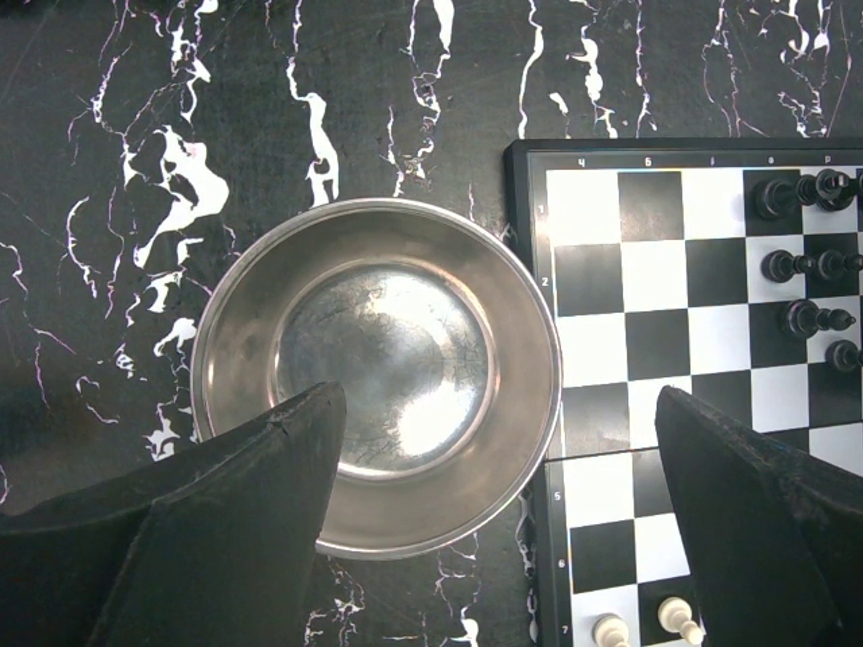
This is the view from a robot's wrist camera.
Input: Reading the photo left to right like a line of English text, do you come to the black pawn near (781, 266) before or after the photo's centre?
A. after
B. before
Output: A
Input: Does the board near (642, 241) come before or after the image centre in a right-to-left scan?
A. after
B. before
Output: B
